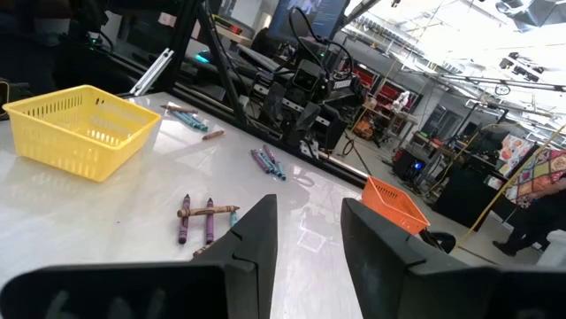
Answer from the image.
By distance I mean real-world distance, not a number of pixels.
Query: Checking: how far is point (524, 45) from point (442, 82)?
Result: 0.97 meters
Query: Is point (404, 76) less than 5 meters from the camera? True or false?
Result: true
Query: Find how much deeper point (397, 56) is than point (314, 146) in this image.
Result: 3.11 meters
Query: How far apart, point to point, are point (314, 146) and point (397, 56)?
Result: 3.71 meters
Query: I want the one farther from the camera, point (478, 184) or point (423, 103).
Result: point (423, 103)
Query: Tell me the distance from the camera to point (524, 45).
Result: 3.47 meters
